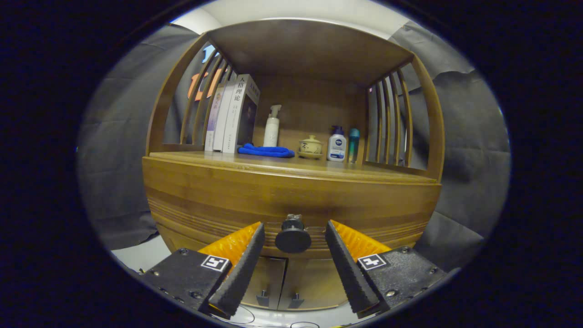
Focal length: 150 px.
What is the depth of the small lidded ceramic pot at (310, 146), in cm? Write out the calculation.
Real span: about 6.8 cm
Opposite edges: (299, 145), (321, 147)
Span in the image = sqrt((321 - 299)^2 + (147 - 145)^2) = 22 px
Depth = focal length * real span / span in the image = 150 * 6.8 / 22 = 46.4 cm
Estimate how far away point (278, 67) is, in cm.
40.7
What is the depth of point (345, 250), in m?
0.088
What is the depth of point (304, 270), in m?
0.173
